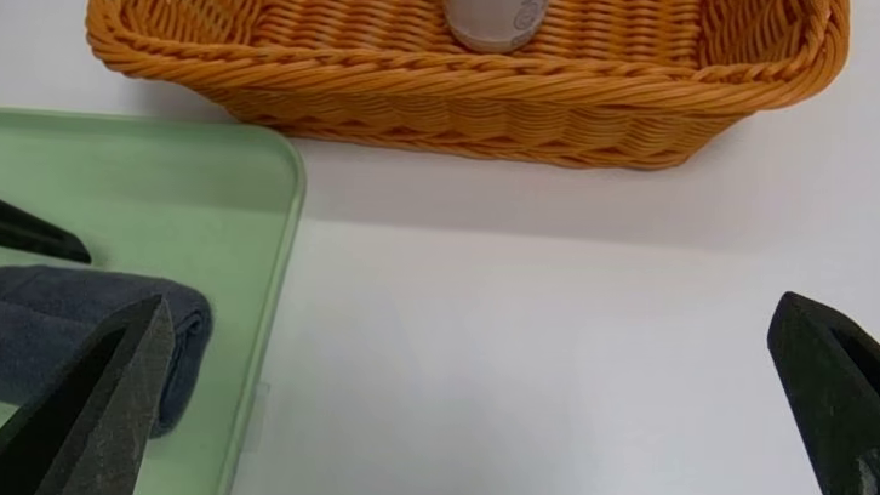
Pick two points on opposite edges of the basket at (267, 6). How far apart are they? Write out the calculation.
Real span ≈ 29.0 cm
Opposite edges: (90, 39), (846, 39)
Span in the image = 846 − 90 = 756 px
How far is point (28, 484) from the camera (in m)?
0.09
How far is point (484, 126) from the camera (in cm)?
34.9
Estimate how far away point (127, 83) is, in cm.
42.4
